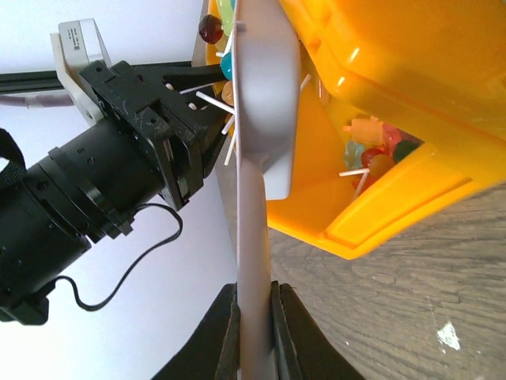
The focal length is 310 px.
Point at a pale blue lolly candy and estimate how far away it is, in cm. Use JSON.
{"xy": [353, 150], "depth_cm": 20.5}
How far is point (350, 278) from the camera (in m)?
0.252
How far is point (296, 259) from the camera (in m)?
0.348
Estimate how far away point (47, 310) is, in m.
0.177
